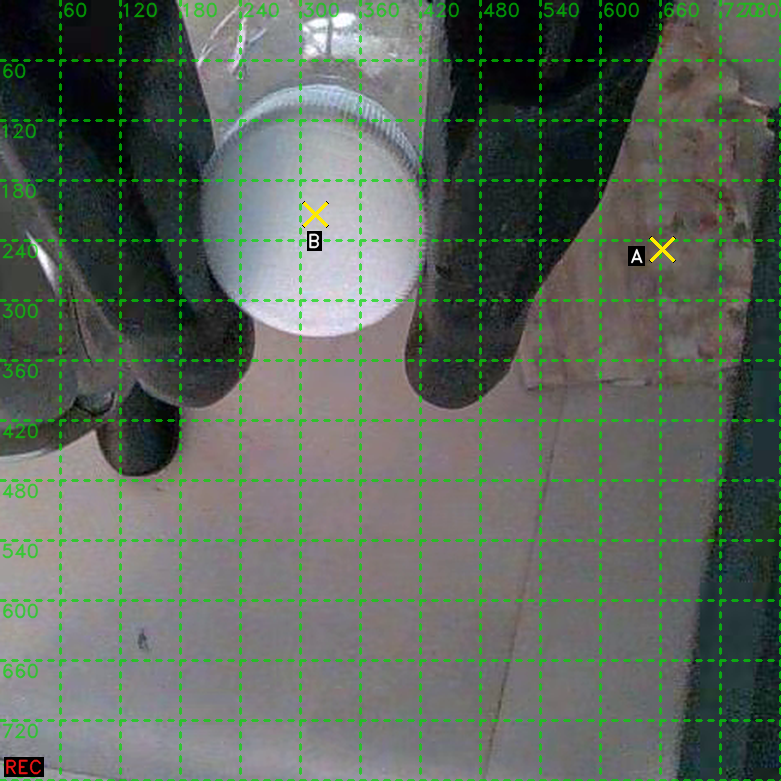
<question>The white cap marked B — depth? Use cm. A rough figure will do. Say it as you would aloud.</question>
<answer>Eight centimetres</answer>
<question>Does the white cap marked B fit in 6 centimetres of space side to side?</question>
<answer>Yes</answer>
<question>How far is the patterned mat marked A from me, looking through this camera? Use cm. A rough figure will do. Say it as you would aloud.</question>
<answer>Seventy centimetres</answer>
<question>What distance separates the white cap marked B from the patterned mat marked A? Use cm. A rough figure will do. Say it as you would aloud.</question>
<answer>Sixty-nine centimetres</answer>
